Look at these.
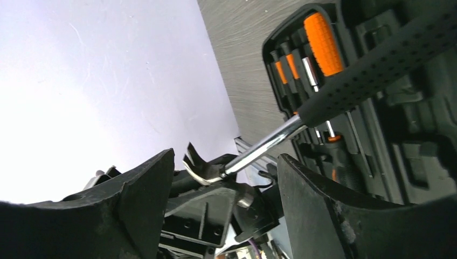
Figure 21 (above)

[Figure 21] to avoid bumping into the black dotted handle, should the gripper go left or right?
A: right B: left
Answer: B
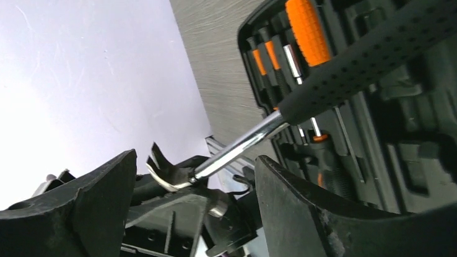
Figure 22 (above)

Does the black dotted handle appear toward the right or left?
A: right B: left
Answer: A
